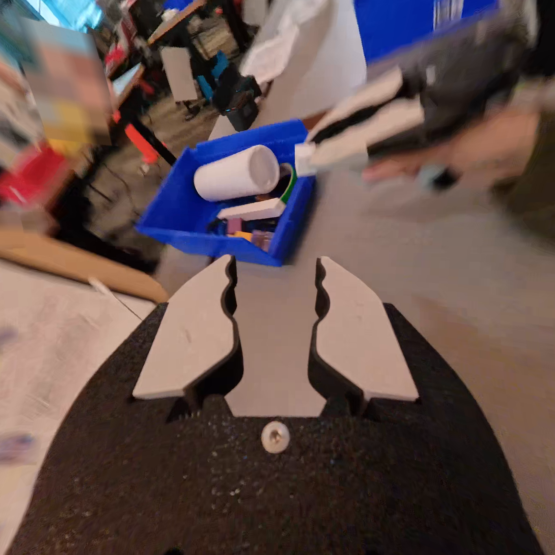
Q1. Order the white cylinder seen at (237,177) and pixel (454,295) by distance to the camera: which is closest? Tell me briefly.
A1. Of the white cylinder seen at (237,177) and pixel (454,295), the shallower in depth is pixel (454,295).

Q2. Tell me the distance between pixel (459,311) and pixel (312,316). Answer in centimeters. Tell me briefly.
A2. Pixel (312,316) lies at a distance from pixel (459,311) of about 15.8 centimeters.

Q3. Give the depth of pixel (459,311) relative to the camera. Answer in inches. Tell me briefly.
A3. The estimated depth of pixel (459,311) from the camera is 9.3 inches.

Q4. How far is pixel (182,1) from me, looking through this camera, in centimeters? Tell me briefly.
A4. In this image, the depth of pixel (182,1) is roughly 216.3 centimeters.

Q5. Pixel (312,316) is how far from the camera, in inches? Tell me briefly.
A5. Seen from the camera, pixel (312,316) lies at a depth of 12.3 inches.

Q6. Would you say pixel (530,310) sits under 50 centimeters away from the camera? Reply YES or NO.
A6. YES.

